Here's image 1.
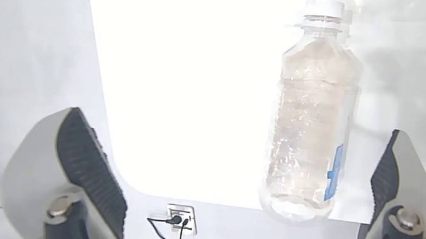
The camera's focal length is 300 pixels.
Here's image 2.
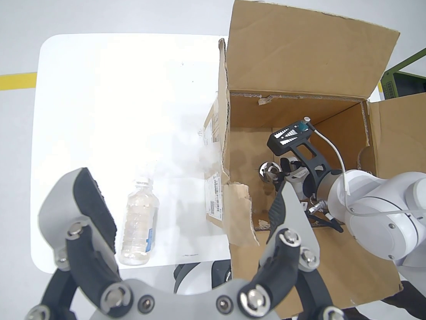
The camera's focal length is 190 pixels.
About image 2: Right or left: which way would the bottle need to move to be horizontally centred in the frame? right
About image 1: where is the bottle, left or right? right
